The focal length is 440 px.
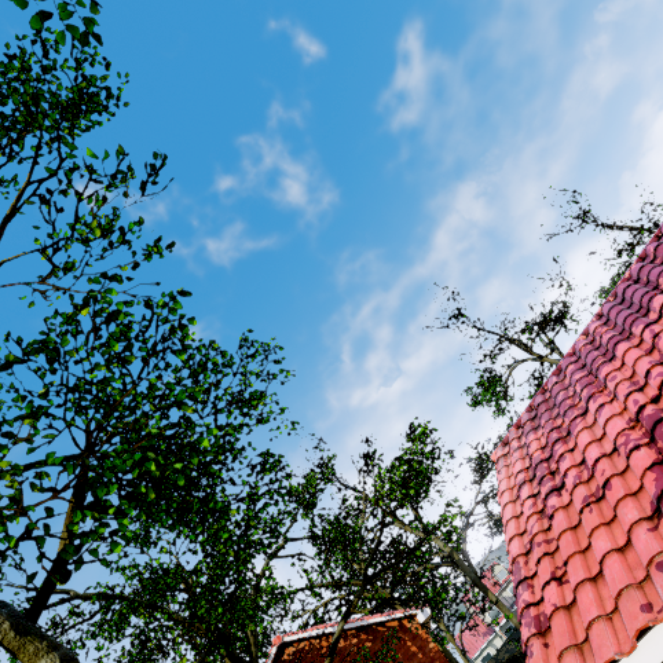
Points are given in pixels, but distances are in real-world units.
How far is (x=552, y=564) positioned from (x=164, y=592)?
10221 mm

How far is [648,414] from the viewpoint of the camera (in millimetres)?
6104

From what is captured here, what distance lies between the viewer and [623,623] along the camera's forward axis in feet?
16.0

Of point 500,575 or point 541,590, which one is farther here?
point 500,575

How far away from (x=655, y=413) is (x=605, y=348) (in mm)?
2735

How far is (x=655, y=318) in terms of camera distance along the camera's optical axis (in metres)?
7.36

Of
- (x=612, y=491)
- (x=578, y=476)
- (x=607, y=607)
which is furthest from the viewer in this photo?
(x=578, y=476)

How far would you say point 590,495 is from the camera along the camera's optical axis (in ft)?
21.3

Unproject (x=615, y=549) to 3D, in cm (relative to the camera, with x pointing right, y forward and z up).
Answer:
(358, 548, -273)

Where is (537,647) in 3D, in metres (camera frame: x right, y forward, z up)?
(2.74, 5.90, -4.17)

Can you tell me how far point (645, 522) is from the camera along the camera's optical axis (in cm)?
524

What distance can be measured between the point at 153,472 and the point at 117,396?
8.00ft

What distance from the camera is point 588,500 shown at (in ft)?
21.1

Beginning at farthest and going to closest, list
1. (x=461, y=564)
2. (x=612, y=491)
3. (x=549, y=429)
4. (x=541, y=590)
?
(x=461, y=564) → (x=549, y=429) → (x=541, y=590) → (x=612, y=491)

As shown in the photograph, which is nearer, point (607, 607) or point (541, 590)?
point (607, 607)

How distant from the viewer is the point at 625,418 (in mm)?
6731

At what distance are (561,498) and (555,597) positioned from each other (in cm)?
166

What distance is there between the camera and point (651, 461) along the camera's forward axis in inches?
221

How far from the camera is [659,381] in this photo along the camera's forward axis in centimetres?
622

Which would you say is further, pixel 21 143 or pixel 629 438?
pixel 21 143

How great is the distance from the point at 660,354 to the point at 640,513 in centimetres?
270

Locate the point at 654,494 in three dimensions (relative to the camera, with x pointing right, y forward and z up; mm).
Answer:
(3947, 5273, -1978)

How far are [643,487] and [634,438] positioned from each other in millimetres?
797
